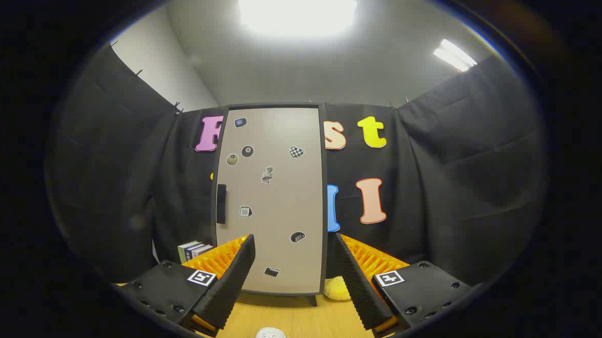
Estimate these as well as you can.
Between point (425, 179) and point (247, 107), the one that lies farther from the camera is point (425, 179).
The distance from point (425, 179) to point (359, 156) is 46.3cm.
In terms of distance to the camera, between point (359, 156) and point (322, 142) the larger belongs to point (359, 156).
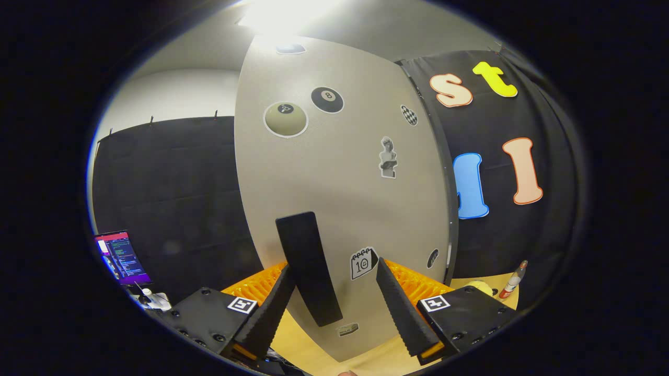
Between point (224, 298) and point (229, 275), the one that lies farther from the camera is point (229, 275).
The distance from point (198, 138) to point (214, 250) is 76.2cm.
In terms of distance to the camera, between point (439, 96) and point (197, 169) the larger belongs to point (197, 169).
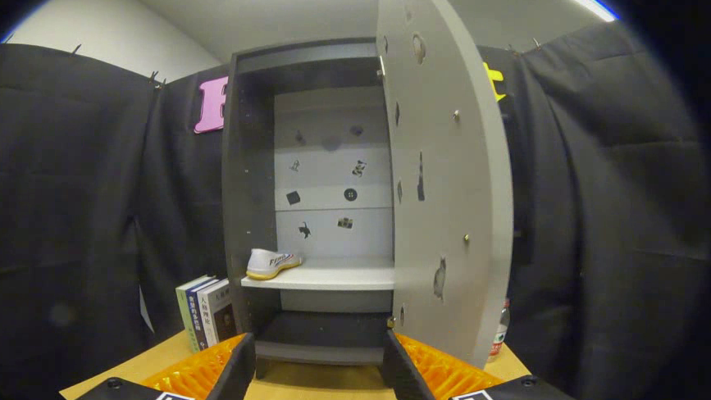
Between point (148, 336) and point (499, 332), the one that lies farther from the camera is point (148, 336).
The distance from point (295, 376) to point (346, 207) is 54.0cm.
In terms of distance to the camera, between point (295, 376) and point (369, 258) the larger belongs to point (369, 258).
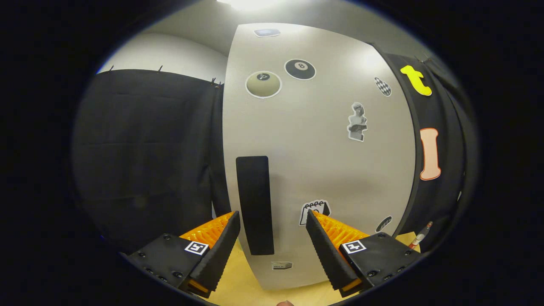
Between point (205, 143) and point (171, 126), the one that lies farther from the camera is point (205, 143).
The distance from point (171, 94) to point (193, 159) is 44.6cm.
In terms of distance to the camera, between point (167, 110) and point (195, 107) the larger belongs to point (195, 107).
